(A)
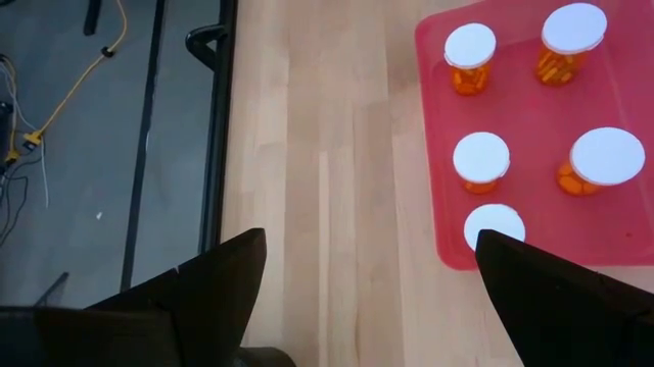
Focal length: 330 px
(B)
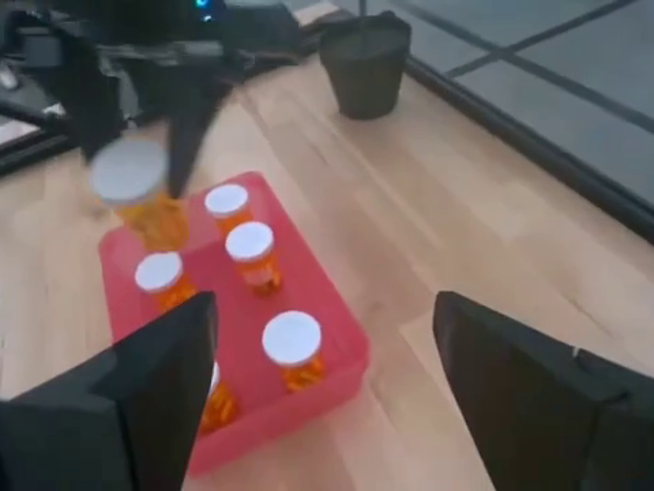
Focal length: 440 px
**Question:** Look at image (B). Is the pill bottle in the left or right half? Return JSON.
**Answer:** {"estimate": "left"}

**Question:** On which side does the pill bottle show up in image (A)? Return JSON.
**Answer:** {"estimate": "right"}

